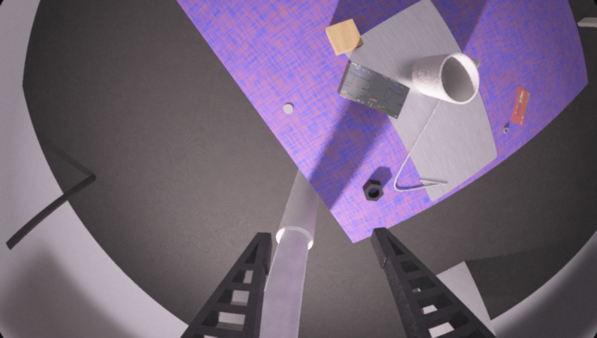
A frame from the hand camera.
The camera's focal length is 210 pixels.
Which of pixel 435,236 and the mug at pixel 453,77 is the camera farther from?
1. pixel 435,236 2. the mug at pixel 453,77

1. pixel 435,236

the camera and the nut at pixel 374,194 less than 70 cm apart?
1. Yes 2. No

1. Yes

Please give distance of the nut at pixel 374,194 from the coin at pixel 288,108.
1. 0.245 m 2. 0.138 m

1. 0.245 m

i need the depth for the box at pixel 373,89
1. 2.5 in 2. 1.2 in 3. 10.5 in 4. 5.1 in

3. 10.5 in

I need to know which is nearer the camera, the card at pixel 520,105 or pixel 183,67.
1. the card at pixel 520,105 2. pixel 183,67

1. the card at pixel 520,105

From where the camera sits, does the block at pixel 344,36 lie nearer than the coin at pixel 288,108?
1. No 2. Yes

2. Yes

